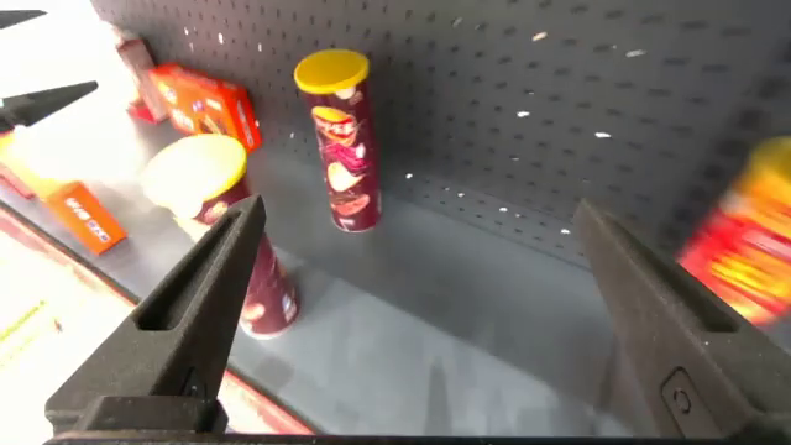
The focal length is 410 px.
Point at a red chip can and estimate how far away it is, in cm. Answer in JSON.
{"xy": [330, 73], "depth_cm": 38.1}
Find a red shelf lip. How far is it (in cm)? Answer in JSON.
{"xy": [270, 414], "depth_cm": 38.4}
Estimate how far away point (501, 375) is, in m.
0.40
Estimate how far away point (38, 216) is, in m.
0.57
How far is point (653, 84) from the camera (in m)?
0.31
